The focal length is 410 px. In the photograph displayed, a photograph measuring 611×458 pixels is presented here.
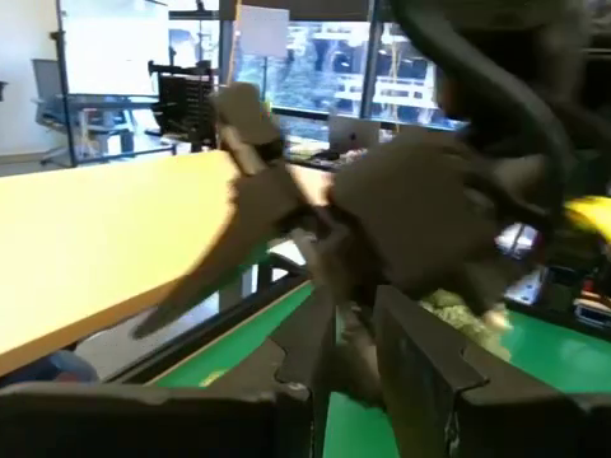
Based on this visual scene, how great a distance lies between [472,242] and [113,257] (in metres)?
0.65

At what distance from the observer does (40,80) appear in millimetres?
3486

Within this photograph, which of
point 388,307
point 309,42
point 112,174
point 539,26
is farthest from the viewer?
point 309,42

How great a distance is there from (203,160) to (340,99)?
2.33m

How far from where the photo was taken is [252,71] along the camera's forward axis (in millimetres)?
3703

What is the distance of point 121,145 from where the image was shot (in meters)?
3.81

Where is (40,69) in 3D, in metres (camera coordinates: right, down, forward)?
(-2.249, -1.352, 3.461)

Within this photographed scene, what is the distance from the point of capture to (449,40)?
5.84 inches

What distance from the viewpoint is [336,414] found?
1.358 ft

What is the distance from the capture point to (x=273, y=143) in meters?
0.17

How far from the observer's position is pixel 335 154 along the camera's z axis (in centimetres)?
226.2

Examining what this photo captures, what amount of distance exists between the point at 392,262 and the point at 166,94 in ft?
8.67

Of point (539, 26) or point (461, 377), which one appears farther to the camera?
point (539, 26)

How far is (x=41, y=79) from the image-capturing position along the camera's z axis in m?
3.48

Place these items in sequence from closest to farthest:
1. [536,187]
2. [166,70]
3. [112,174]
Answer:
[536,187] < [112,174] < [166,70]

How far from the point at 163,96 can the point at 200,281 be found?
8.543 ft

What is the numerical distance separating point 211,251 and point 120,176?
3.541 ft

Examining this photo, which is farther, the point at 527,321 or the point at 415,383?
the point at 527,321

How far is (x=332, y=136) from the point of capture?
2.38m

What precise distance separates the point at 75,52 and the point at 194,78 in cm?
175.2

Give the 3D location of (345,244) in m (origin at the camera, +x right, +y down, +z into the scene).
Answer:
(0.016, 0.007, 0.170)

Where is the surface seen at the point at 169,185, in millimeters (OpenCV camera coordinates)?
(-361, -117, 1096)
